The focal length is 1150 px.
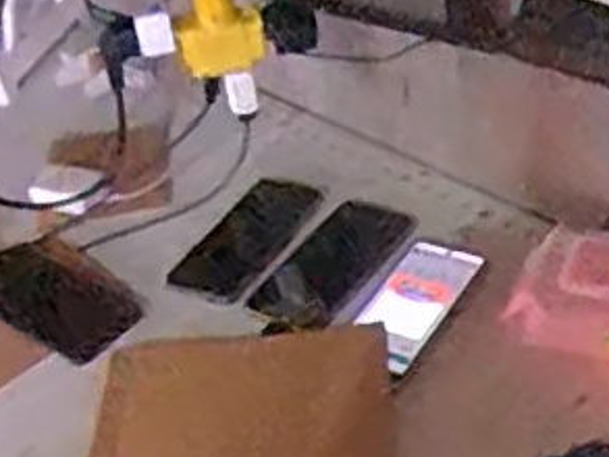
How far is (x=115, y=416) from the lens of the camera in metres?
0.956

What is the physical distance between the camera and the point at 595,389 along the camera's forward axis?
89.7cm

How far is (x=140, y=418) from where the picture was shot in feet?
3.123

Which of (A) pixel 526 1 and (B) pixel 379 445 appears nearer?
(B) pixel 379 445

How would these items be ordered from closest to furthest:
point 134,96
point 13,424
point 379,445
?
point 379,445 → point 13,424 → point 134,96

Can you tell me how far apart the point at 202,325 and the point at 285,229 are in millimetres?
166

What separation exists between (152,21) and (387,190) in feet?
1.081

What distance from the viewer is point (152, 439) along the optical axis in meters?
0.935

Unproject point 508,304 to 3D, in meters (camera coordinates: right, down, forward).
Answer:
(0.171, 0.064, 0.957)

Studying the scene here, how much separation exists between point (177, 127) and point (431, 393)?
43.2 centimetres

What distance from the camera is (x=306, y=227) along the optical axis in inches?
45.31

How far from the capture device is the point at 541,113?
104.0cm

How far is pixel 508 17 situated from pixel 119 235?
456 mm

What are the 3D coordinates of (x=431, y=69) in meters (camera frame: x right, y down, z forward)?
(0.124, -0.155, 1.120)

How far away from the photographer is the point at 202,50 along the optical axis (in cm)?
108.8

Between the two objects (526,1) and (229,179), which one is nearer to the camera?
(526,1)

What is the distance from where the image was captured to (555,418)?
35.25 inches

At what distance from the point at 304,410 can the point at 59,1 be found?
0.874 m

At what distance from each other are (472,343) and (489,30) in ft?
0.965

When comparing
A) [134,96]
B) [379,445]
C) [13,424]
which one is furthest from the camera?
[134,96]

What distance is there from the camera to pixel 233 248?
1150 mm

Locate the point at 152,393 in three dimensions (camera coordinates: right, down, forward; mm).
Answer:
(-123, 135, 969)
